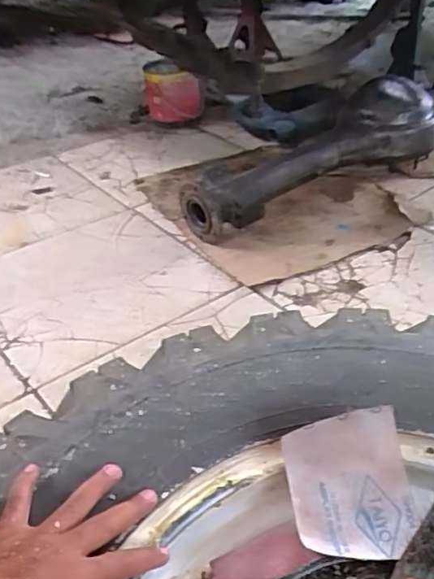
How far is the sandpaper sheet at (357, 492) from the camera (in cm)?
46.0
